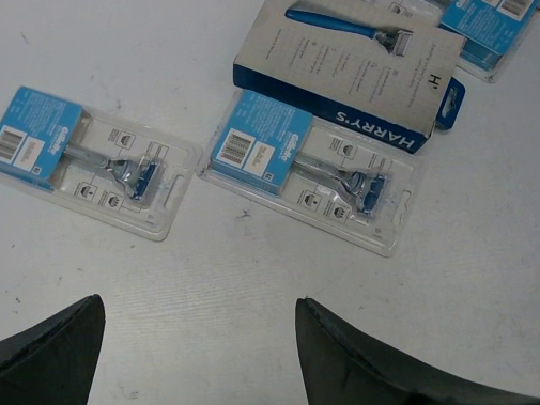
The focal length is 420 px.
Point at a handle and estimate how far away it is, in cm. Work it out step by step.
Position in the image: (313, 18)
Edge pixels: (285, 13), (375, 33)
Size in pixels = √((375 - 285)² + (33 - 13)²) = 92 px
Physical size ≈ 8.5 cm
Depth = focal length · physical size / size in pixels = 420 · 8.5 / 92 = 38.8 cm
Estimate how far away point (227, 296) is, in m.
0.369
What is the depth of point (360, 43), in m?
0.383
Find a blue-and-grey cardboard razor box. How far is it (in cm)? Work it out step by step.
Position in the image: (370, 69)
Edge pixels: (253, 24), (461, 104)
Size in pixels = √((461 - 253)² + (104 - 24)²) = 223 px
Physical size ≈ 21.0 cm
Depth = focal length · physical size / size in pixels = 420 · 21.0 / 223 = 39.6 cm
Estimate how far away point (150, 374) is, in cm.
35.6
